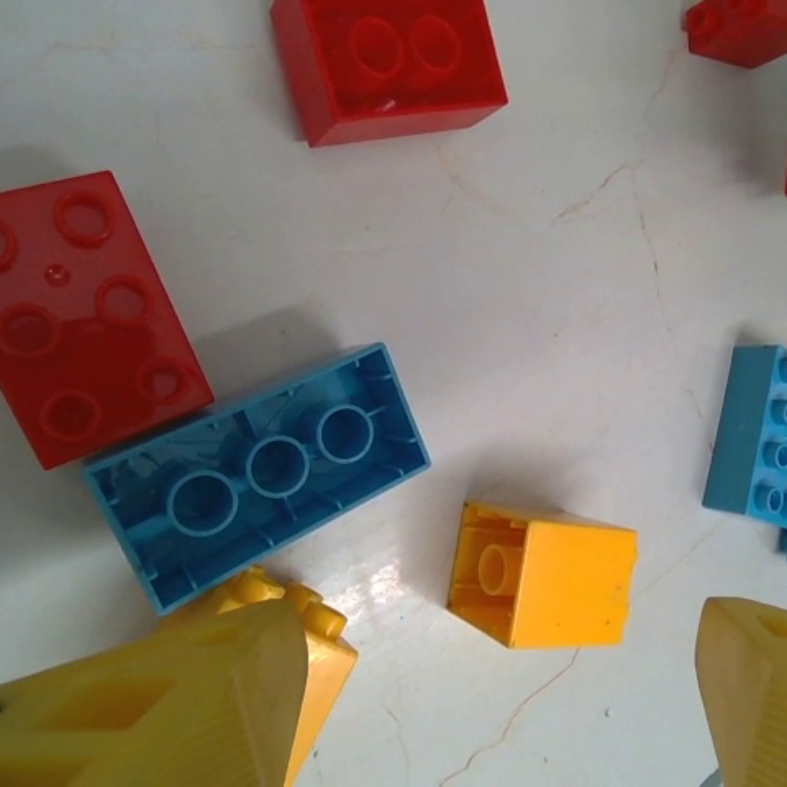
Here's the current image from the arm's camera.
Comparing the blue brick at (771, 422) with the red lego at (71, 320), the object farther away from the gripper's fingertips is the blue brick.
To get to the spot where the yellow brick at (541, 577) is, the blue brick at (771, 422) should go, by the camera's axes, 89 millimetres left, 35 millimetres down and 72 millimetres back.
